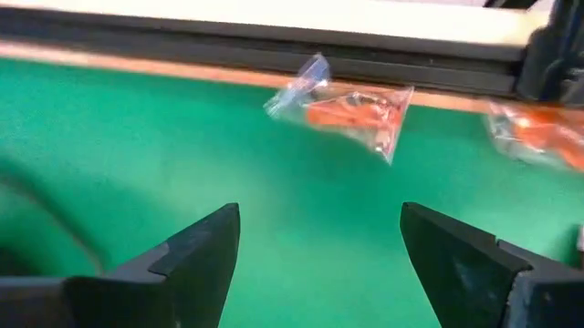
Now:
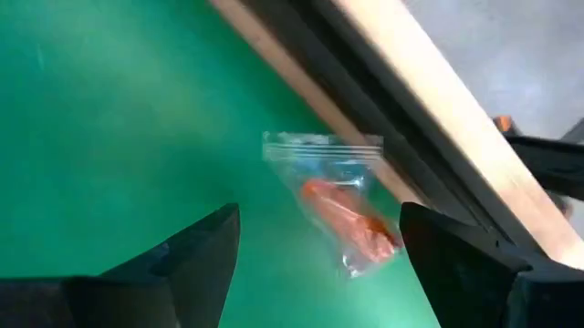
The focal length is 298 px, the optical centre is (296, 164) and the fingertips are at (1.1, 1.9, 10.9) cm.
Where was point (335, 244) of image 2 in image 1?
[363, 140]
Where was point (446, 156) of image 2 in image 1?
[370, 44]
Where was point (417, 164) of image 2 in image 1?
[350, 64]
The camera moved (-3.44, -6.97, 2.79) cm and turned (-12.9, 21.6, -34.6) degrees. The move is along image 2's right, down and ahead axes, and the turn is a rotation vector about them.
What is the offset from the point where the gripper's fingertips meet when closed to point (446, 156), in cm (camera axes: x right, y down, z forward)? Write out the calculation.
In image 1: (370, 44)
Lens distortion: small
Corrected for the turn = (370, 44) rotated by (12.9, -21.6, 34.6) degrees = (341, 7)
Parallax in y = 7 - 156 = -149 px
Pixels from centre = 7 - 164 = -157 px
Depth = (focal length * move down - pixels from centre * move ahead) / parallax = (298 * (-6.97) - (-157) * 2.79) / (-149) = (-2077.06 - (-438.03)) / (-149) = -1639.03 / (-149) = 11.0 cm
Right of the camera = (x - centre x) * depth / focal length = (446 - 296) * 11.0 / 298 = 5.5 cm
Down from the camera = (y - centre y) * depth / focal length = (156 - 164) * 11.0 / 298 = -0.3 cm
From the fingertips = (right, down, depth) - fingertips = (5.5, -0.3, 11.0) - (1.1, 1.9, 10.9) = (4.4, -2.2, 0.1) cm
Between the fingers? no
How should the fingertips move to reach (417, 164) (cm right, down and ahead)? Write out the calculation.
In image 1: (350, 64)
Lens distortion: small
Corrected for the turn = (350, 64) rotated by (12.9, -21.6, 34.6) degrees = (314, 10)
Parallax in y = 10 - 164 = -154 px
Pixels from centre = 10 - 164 = -154 px
Depth = (focal length * move down - pixels from centre * move ahead) / parallax = (298 * (-6.97) - (-154) * 2.79) / (-154) = (-2077.06 - (-429.66)) / (-154) = -1647.4 / (-154) = 10.7 cm
Right of the camera = (x - centre x) * depth / focal length = (417 - 296) * 10.7 / 298 = 4.3 cm
Down from the camera = (y - centre y) * depth / focal length = (164 - 164) * 10.7 / 298 = 0.0 cm
From the fingertips = (right, down, depth) - fingertips = (4.3, 0.0, 10.7) - (1.1, 1.9, 10.9) = (3.2, -1.9, -0.2) cm
Between the fingers? no
